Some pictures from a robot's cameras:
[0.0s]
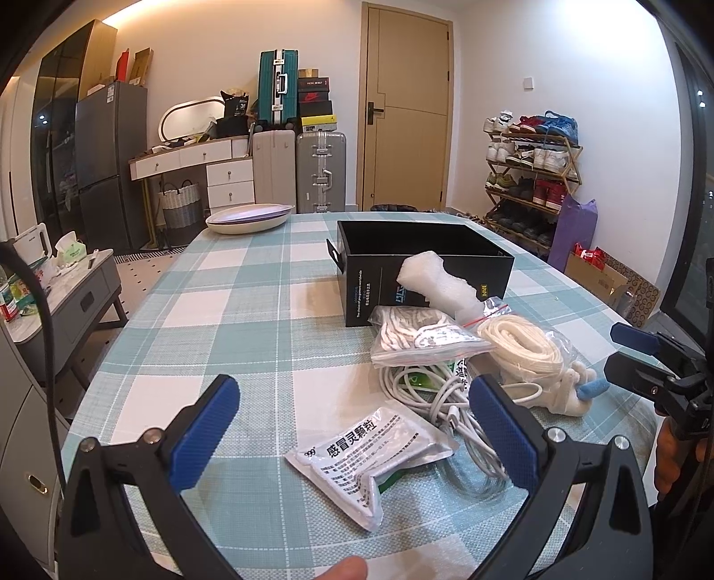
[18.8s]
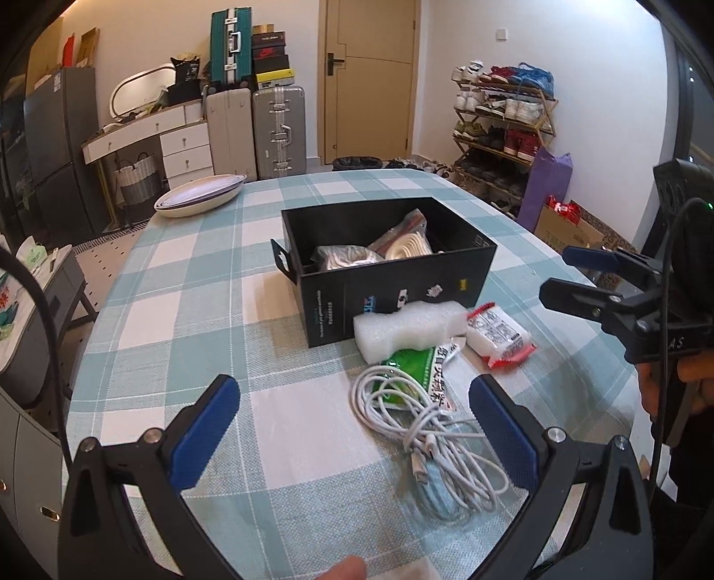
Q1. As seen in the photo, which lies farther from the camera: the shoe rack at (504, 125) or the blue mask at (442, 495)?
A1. the shoe rack

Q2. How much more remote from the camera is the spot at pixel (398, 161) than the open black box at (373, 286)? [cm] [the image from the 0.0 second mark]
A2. 206.2 cm

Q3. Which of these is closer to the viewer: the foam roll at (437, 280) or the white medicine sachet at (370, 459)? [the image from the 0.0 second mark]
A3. the white medicine sachet

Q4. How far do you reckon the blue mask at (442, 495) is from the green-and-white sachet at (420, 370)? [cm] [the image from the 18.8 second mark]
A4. 9.3 cm

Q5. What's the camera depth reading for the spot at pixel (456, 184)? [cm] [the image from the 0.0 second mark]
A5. 242.7 cm

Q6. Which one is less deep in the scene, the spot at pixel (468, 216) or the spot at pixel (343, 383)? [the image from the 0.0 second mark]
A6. the spot at pixel (343, 383)

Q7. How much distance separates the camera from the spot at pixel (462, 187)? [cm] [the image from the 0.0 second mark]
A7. 234.3 cm

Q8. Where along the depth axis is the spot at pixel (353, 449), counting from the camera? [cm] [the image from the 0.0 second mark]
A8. 14.5 cm

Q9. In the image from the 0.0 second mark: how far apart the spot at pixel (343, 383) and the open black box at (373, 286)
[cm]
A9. 9.1 cm

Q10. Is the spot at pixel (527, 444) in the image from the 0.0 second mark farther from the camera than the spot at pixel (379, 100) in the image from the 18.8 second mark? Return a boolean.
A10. false

